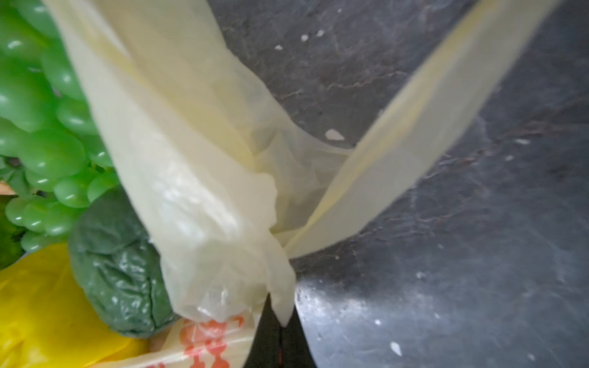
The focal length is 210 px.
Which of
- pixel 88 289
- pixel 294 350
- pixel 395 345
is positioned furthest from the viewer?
pixel 395 345

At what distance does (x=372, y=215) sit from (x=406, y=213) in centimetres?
1.5

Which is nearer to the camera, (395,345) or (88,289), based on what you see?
(88,289)

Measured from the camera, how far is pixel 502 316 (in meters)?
0.093

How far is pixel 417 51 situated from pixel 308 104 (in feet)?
0.168

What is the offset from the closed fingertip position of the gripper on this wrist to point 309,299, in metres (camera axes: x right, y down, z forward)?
(0.016, 0.009, 0.019)

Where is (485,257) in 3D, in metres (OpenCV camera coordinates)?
(0.091, 0.031, 0.092)

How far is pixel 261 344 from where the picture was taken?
0.063 metres

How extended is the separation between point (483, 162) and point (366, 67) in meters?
0.064

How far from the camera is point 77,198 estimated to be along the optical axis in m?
0.101

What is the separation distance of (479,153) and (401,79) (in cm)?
4.5

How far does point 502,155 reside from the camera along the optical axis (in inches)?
3.44

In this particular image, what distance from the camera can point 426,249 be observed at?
0.320ft

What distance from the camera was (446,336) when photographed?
99 mm

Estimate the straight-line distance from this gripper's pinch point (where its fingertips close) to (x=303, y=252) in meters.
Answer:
0.027

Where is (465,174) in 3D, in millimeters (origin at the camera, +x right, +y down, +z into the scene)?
(81, -4, 91)

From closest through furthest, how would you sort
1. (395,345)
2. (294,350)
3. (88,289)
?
(294,350), (88,289), (395,345)

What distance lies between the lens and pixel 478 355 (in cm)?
9.6

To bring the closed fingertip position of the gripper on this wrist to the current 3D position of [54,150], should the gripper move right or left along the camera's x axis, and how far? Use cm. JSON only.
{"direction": "left", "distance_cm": 9.5}

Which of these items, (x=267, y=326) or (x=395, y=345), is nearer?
(x=267, y=326)

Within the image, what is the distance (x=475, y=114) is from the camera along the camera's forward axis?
8.8 centimetres

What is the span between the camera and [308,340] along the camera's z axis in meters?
0.116

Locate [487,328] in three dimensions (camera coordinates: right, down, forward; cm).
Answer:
(9.4, 6.2, 9.5)

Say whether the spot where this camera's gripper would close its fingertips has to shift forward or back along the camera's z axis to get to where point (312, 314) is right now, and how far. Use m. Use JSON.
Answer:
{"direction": "forward", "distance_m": 0.019}

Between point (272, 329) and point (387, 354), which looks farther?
point (387, 354)

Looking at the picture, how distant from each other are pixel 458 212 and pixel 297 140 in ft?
0.263
